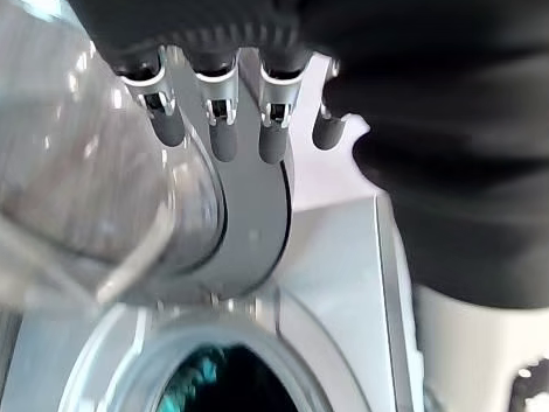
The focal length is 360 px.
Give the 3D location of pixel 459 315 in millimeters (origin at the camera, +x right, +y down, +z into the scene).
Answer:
(47, 28, 96)

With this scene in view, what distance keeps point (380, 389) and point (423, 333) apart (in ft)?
0.774

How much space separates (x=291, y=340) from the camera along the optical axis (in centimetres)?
35.8

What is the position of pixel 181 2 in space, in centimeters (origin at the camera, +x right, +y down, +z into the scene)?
(-1.7, -3.7, 6.6)

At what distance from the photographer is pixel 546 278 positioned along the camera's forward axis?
0.247 feet

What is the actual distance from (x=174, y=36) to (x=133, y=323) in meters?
0.468

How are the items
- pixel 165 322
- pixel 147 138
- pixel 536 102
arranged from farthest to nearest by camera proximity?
pixel 165 322, pixel 147 138, pixel 536 102

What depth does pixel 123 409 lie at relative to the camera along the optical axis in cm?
47.3

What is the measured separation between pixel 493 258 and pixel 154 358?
0.474m

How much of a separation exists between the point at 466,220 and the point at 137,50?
0.077 meters

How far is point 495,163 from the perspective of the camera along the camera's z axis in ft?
0.195

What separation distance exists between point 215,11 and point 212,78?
0.242ft

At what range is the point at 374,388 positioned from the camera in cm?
31.5

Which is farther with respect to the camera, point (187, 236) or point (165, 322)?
point (165, 322)

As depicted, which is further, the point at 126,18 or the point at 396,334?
the point at 396,334

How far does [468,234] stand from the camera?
0.224 ft

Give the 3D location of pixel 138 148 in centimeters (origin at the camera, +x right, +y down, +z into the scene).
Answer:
(-9.3, -3.9, 24.7)

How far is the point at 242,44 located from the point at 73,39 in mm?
175

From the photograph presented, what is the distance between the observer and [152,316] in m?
0.463

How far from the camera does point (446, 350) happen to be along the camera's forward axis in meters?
0.110

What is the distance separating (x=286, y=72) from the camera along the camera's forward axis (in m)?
0.114

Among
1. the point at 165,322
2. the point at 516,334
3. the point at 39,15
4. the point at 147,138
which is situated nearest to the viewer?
the point at 516,334
